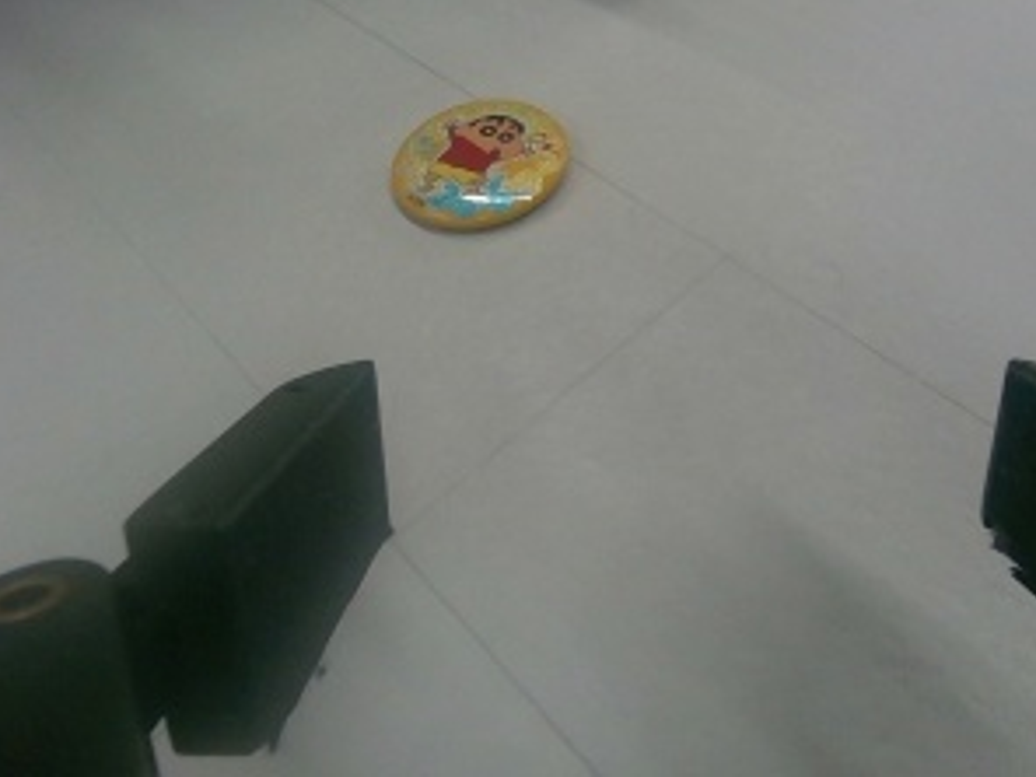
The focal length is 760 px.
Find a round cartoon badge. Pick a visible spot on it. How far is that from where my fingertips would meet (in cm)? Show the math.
Where the fingertips would meet: pixel (675, 400), depth ≈ 11.2 cm
Round cartoon badge: pixel (484, 155), depth ≈ 18.5 cm
Forward = object depth - fingertip depth = 18.5 - 11.2 = 7.3 cm
Right of the fingertips ≈ -4.0 cm
Down from the fingertips ≈ -5.5 cm
Straight-line distance = √(forward² + right² + down²) = √(7.3² + (-4.0)² + (-5.5)²) = 10.0 cm
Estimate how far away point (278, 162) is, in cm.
19.8
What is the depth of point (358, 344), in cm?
16.2
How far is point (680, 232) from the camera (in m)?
0.177
